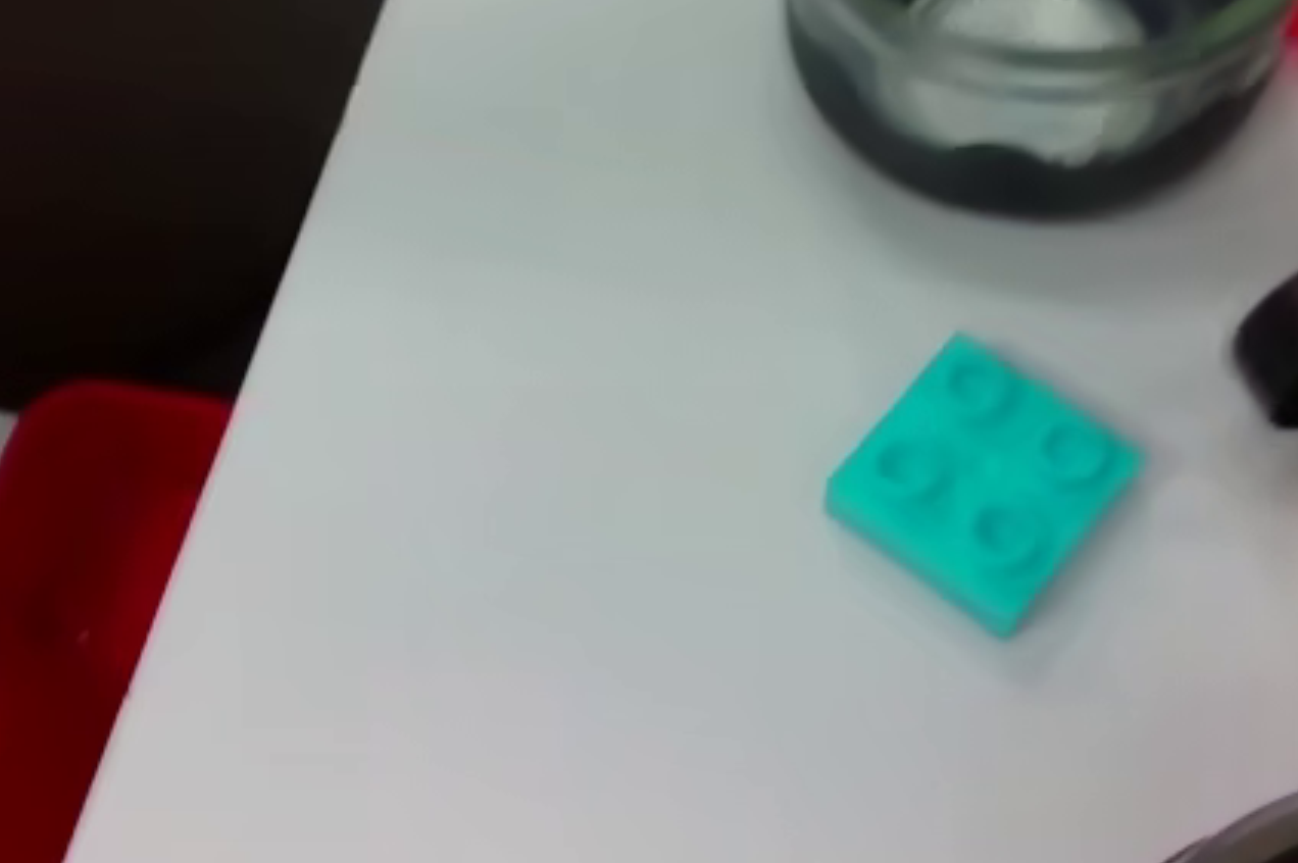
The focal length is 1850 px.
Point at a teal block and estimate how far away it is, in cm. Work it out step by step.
Location: (987, 475)
Opposite edges: (889, 413), (1075, 548)
Size in the image = √((1075 − 889)² + (548 − 413)²) = 230 px
Physical size ≈ 3.0 cm
Distance = focal length × physical size ÷ size in the image = 1850 × 3.0 ÷ 230 = 24.1 cm
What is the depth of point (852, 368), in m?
0.270
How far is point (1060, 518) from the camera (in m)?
0.247
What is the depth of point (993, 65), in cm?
24.9
